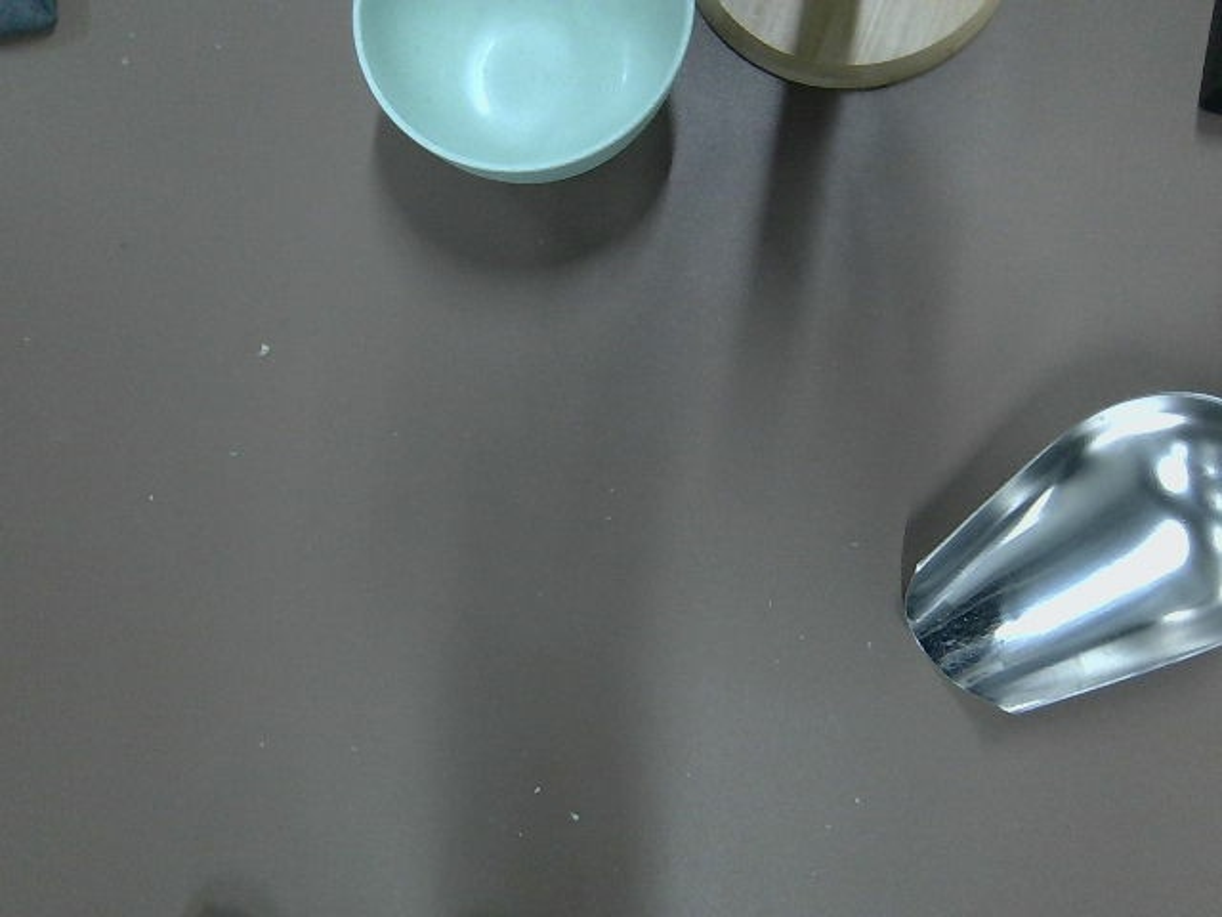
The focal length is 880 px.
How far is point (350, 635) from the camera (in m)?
0.387
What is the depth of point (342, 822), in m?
0.381
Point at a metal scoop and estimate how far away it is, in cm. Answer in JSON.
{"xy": [1079, 583], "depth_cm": 35.1}
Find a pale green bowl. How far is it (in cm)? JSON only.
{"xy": [524, 90], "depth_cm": 39.2}
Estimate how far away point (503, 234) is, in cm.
39.6
